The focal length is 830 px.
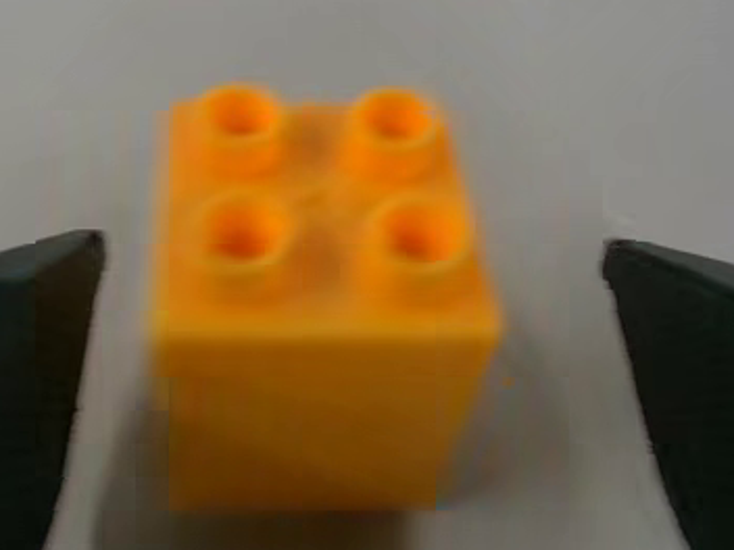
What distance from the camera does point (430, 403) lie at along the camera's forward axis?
0.089m

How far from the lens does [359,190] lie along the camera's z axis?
9.4 cm

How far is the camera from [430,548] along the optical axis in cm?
10.2

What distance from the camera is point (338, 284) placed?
84 mm

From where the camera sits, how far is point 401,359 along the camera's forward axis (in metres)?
0.083

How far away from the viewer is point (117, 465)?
0.103 m

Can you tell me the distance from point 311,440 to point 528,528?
0.103 feet

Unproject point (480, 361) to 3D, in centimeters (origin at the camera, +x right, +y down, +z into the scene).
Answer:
(1.1, 0.9, 8.5)

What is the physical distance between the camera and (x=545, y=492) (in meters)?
0.108

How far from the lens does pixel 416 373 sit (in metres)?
0.085

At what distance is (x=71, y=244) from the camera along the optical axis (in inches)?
3.49

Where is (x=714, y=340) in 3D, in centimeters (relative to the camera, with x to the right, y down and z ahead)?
(3.2, 0.6, 8.0)

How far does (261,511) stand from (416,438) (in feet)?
0.074

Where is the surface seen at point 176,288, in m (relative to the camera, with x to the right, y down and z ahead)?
(-0.019, 0.001, 0.082)
